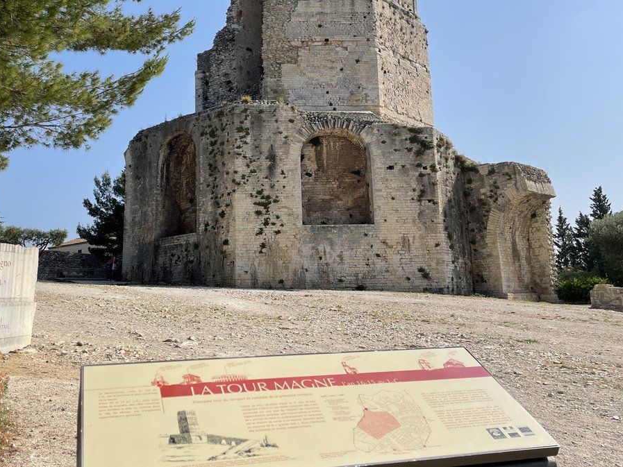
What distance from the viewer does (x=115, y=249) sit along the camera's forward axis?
955 inches

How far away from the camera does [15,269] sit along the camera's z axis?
5.32 metres

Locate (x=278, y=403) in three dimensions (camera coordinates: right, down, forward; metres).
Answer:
(-0.16, 0.79, 2.26)

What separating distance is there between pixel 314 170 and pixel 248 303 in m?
7.59

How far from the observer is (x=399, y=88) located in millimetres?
18135

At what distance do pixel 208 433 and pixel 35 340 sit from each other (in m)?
4.67

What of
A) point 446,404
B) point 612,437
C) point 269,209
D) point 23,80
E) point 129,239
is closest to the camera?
point 446,404

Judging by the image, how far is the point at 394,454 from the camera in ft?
7.04

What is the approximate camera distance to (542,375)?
5220 millimetres

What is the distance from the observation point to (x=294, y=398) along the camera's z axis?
2.30 meters

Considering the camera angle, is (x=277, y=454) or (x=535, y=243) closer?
(x=277, y=454)

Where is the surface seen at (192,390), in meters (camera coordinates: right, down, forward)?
(-0.55, 0.72, 2.23)

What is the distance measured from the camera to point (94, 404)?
206cm

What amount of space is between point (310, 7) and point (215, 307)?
1278cm

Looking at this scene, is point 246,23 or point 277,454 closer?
point 277,454

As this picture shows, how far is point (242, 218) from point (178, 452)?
1178 centimetres

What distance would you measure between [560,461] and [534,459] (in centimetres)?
121

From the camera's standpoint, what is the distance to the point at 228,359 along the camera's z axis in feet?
8.15

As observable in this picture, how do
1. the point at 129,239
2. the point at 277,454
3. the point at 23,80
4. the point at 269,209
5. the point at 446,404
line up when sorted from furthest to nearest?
the point at 129,239
the point at 269,209
the point at 23,80
the point at 446,404
the point at 277,454

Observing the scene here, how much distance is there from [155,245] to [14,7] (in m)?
11.4

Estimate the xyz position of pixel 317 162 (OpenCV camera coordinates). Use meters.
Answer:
(0.16, -2.29, 15.90)

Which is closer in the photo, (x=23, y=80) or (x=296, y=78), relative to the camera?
(x=23, y=80)

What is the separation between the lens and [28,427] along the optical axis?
10.9 feet
